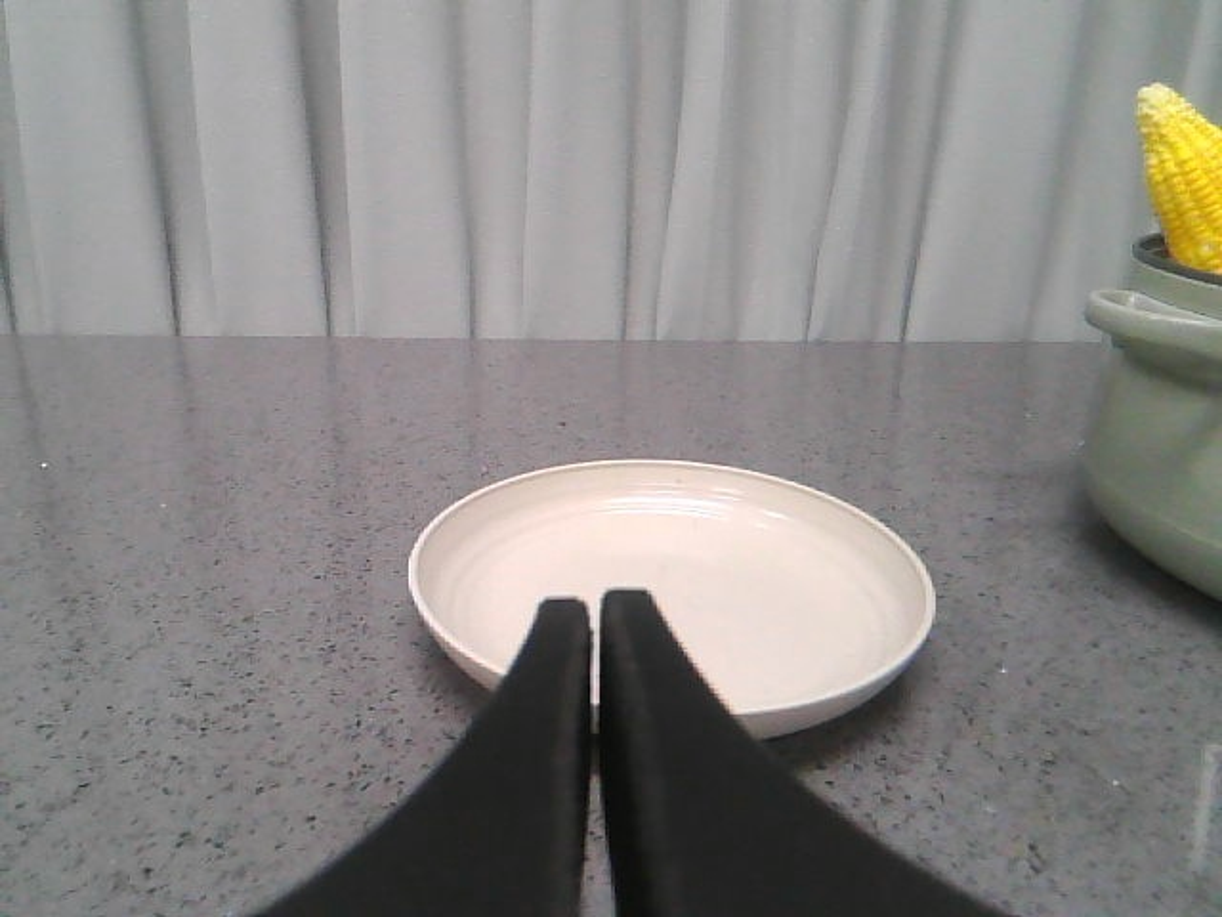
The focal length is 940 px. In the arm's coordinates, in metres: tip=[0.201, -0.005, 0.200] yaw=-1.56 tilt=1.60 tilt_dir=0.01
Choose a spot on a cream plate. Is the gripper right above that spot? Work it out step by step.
Cream plate: pixel (764, 572)
Going straight down, the gripper lands: below the picture
Gap right in the picture: about 0.084 m
Gap up in the picture: about 0.250 m
Picture right, in the arm's axes = (cos(yaw), sin(yaw)) = (cos(-1.56), sin(-1.56)) = (0.011, -1.000)
Picture up, in the arm's axes = (-sin(yaw), cos(yaw)) = (1.000, 0.011)
Move = gap right * picture right + gap up * picture up = 0.084 * (0.011, -1.000) + 0.250 * (1.000, 0.011) = (0.251, -0.081) m
New position = tip + move = (0.201, -0.005) + (0.251, -0.081) = (0.452, -0.086) m
Distance to move = sqrt(0.251^2 + (-0.081)^2) = 0.264 m
Lined up (within 0.02 m)? 0.264 >= 0.02, so no
